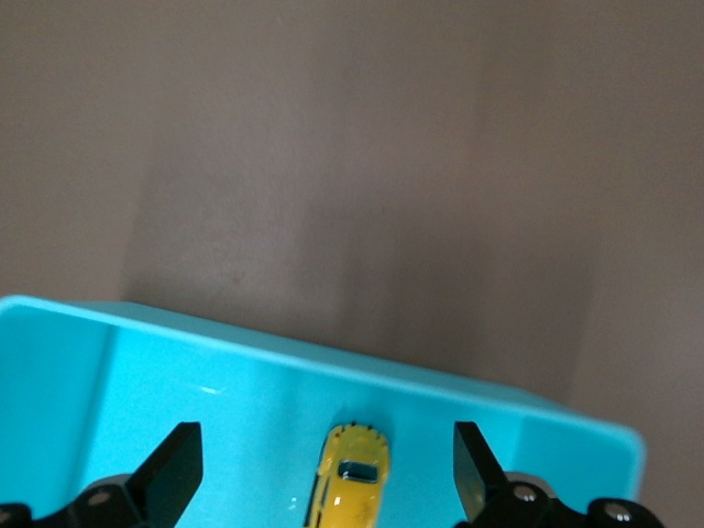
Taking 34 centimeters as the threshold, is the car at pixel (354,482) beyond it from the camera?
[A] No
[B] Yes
A

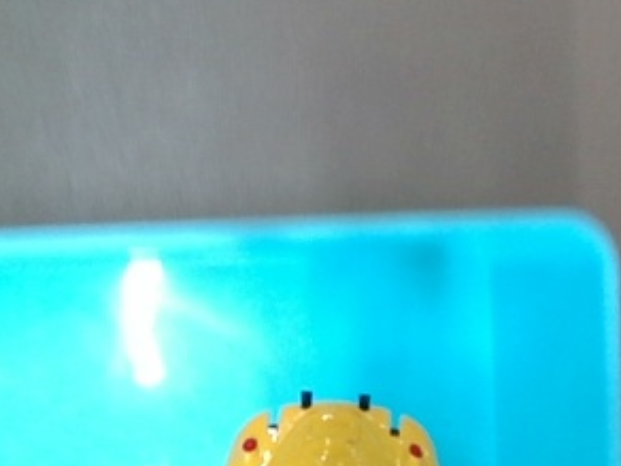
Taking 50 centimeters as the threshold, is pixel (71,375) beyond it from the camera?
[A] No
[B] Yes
A

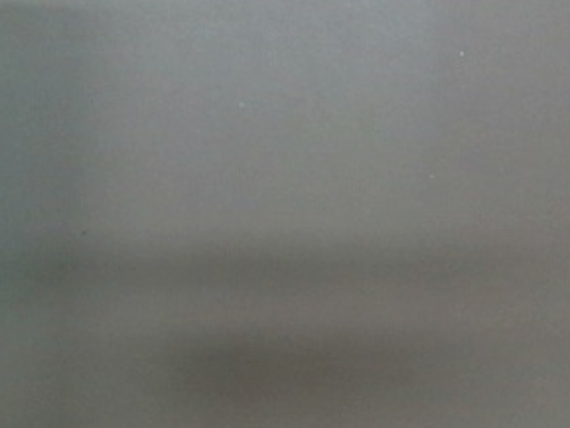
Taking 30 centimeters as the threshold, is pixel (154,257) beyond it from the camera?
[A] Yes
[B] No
A

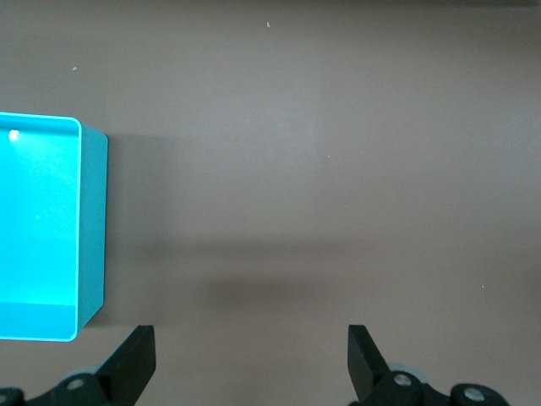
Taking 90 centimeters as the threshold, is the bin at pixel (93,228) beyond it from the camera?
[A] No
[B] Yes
A

